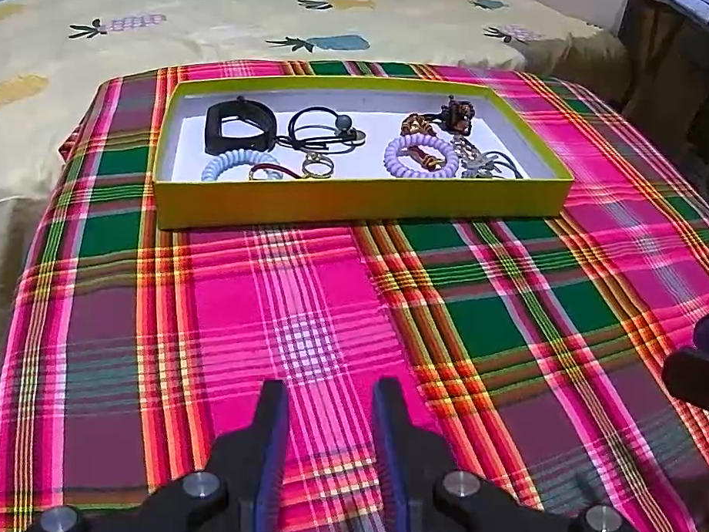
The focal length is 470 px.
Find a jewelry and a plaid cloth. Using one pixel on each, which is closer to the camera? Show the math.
Jewelry: at (229, 159), depth ~ 31.7 cm
Plaid cloth: at (525, 340), depth ~ 23.9 cm
Compare the depths: 23.9 < 31.7
Closer to the camera: plaid cloth
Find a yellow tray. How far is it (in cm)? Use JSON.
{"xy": [358, 194], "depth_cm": 27.7}
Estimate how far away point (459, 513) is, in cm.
7.2
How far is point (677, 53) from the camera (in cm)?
95.3
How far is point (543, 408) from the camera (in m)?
0.209
